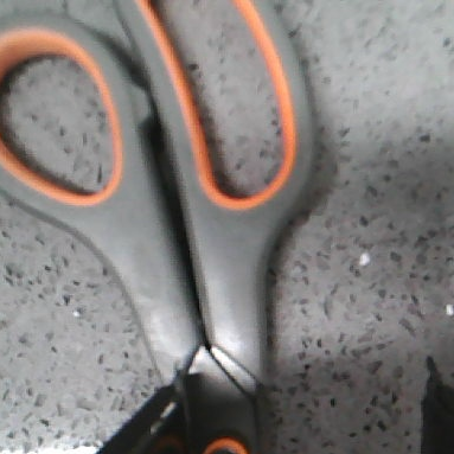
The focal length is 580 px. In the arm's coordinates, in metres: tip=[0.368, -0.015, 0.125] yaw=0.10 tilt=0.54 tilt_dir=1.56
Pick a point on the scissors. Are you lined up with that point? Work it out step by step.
Scissors: at (192, 281)
Where the gripper would land: (304, 421)
Error right in the picture ≈ -0.025 m
Error up in the picture ≈ 0.034 m
Picture right, in the arm's axes = (cos(yaw), sin(yaw)) = (cos(0.10), sin(0.10)) = (0.995, 0.100)
Picture up, in the arm's axes = (-sin(yaw), cos(yaw)) = (-0.100, 0.995)
Move = error right * picture right + error up * picture up = -0.025 * (0.995, 0.100) + 0.034 * (-0.100, 0.995) = (-0.028, 0.031) m
Target = tip + move = (0.368, -0.015) + (-0.028, 0.031) = (0.340, 0.016) m
Distance to move = sqrt((-0.028)^2 + 0.031^2) = 0.042 m
Lined up (within 0.02 m)? 0.042 >= 0.02, so no
